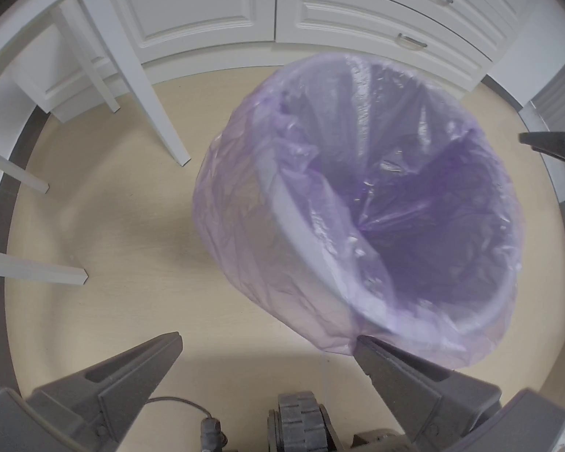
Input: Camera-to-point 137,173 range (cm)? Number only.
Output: 33.9
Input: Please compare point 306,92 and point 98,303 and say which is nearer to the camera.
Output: point 306,92
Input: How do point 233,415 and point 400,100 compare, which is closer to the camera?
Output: point 400,100
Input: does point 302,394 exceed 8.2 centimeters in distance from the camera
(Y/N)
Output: Y
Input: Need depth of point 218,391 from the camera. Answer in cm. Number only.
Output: 23.6
